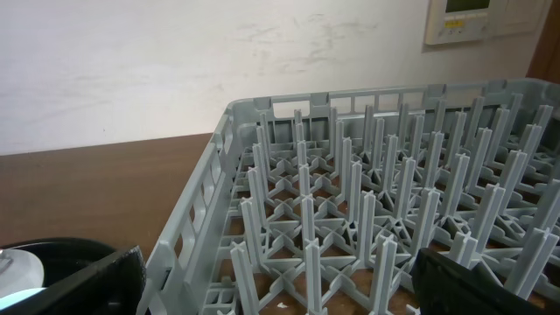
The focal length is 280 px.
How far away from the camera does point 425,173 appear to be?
0.37m

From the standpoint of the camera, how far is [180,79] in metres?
0.57

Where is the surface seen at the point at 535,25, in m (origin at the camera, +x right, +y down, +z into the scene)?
(0.501, -0.255, 0.548)

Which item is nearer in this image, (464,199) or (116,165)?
(464,199)

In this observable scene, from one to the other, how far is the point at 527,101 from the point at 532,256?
0.37 metres

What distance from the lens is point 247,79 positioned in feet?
1.91

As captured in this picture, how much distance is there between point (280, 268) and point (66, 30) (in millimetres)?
576

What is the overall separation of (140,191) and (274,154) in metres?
0.23

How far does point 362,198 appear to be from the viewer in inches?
9.87

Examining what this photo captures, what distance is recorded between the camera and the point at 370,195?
0.806ft

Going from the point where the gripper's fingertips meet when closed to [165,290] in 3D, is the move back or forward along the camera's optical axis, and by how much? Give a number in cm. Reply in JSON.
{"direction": "forward", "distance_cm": 10.1}

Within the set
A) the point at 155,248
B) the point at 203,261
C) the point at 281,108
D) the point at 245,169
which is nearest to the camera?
the point at 155,248

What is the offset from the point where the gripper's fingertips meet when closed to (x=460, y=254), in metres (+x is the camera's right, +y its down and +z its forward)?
(0.129, 0.034, 0.104)

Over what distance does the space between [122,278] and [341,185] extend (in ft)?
1.06

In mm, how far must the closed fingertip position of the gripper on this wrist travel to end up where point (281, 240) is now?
222

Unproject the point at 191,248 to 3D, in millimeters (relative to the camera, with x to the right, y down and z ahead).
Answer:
(-75, 80, 247)

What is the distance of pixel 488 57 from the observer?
22.77 inches

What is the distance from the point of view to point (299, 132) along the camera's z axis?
0.46 metres

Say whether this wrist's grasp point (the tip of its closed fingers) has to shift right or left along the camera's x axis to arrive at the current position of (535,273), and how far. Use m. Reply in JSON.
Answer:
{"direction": "right", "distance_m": 0.188}

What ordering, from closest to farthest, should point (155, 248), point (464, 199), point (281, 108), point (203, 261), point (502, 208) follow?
point (155, 248), point (203, 261), point (502, 208), point (464, 199), point (281, 108)

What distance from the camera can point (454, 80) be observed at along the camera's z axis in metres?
0.60

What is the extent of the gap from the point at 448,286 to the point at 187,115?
1.970 ft

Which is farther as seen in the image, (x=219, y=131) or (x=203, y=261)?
(x=219, y=131)

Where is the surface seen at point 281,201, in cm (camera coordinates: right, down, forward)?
(0.5, 5.7, 36.6)

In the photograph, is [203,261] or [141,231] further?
[141,231]

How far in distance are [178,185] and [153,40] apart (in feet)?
0.95

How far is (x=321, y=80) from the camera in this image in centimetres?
59.0
